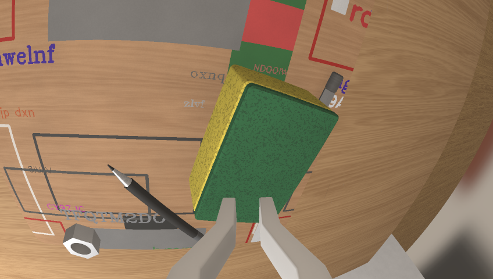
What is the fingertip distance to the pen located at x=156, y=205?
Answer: Distance is 8.8 cm.
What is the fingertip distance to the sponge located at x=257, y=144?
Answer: Distance is 3.6 cm.
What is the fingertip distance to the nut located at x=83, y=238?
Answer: Distance is 15.9 cm.
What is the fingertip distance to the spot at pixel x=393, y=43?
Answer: Distance is 17.5 cm.
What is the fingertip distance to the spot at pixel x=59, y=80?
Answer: Distance is 13.6 cm.
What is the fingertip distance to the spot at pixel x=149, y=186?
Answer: Distance is 9.0 cm.
